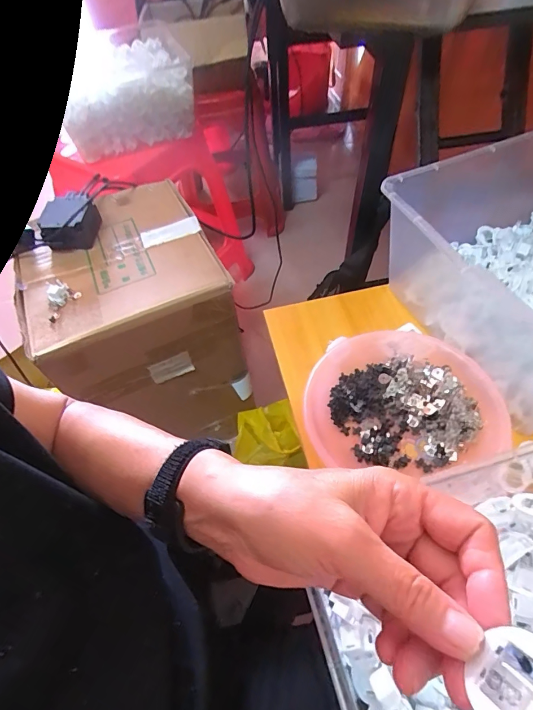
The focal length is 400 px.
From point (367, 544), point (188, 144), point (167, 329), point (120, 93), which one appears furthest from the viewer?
point (188, 144)

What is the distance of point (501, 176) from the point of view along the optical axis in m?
0.516

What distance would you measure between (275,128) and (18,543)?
1.314 meters

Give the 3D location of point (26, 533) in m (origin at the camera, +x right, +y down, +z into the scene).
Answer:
(-0.138, 0.103, 0.228)

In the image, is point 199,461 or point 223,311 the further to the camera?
point 223,311

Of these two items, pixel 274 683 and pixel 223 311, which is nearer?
pixel 274 683

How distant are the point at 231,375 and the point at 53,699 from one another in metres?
0.552

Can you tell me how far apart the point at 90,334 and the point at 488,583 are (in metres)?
0.518

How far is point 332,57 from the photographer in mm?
1454

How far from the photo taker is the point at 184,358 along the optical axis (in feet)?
2.146

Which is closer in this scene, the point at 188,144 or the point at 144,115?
the point at 144,115

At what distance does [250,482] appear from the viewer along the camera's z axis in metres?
0.195

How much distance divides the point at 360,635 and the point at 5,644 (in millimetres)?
219

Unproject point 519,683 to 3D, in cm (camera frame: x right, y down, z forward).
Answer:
(8.9, 11.6, 13.9)

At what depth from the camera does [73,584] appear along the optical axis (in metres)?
0.244

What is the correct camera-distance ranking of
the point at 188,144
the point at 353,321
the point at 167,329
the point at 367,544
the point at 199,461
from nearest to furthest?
the point at 367,544
the point at 199,461
the point at 353,321
the point at 167,329
the point at 188,144

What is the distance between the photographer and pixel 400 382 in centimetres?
44.3

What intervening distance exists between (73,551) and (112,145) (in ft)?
2.682

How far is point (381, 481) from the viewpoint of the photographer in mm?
191

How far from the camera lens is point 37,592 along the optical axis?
22.3 cm

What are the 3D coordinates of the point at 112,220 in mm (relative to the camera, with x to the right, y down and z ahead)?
(-271, -235, 693)

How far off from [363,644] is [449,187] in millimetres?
508

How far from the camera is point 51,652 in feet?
0.721
